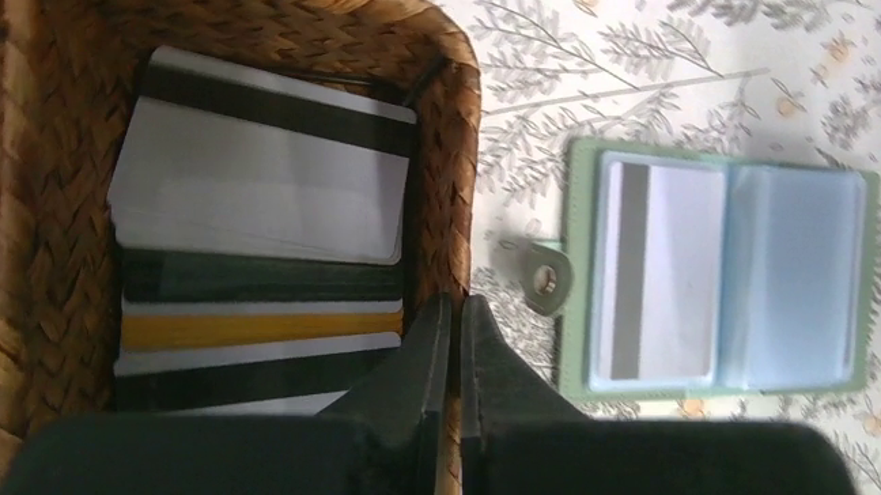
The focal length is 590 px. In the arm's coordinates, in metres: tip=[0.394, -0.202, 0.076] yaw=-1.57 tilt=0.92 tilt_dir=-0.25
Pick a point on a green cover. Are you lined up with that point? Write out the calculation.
Green cover: pixel (586, 147)
Spot straight below the gripper: (404, 284)
Gap right in the image ≈ 0.073 m
Gap up in the image ≈ 0.053 m
Image right, in the arm's axes = (cos(yaw), sin(yaw)) = (cos(-1.57), sin(-1.57)) = (0.001, -1.000)
Image up, in the arm's axes = (-sin(yaw), cos(yaw)) = (1.000, 0.001)
Move = gap right × image right + gap up × image up = 0.073 × (0.001, -1.000) + 0.053 × (1.000, 0.001) = (0.053, -0.073) m
New position = tip + move = (0.394, -0.202) + (0.053, -0.073) = (0.447, -0.275) m
Length of the move = √(0.053² + (-0.073)²) = 0.090 m
Lined up (within 0.02 m)? 0.090 ≥ 0.02, so no
